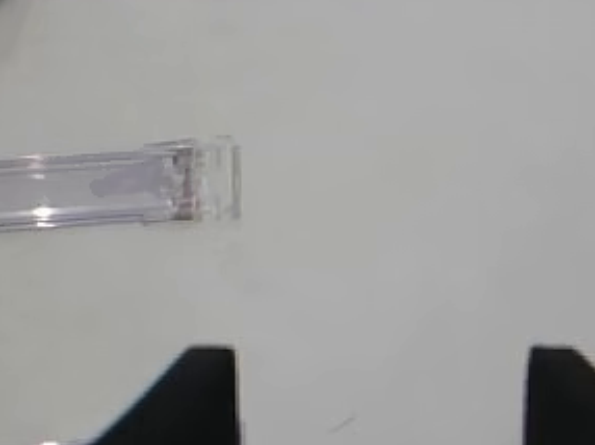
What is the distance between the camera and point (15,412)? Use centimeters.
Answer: 35.8 centimetres, roughly.
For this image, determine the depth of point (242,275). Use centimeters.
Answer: Roughly 38.7 centimetres from the viewpoint.
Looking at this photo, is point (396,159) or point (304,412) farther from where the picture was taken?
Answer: point (396,159)
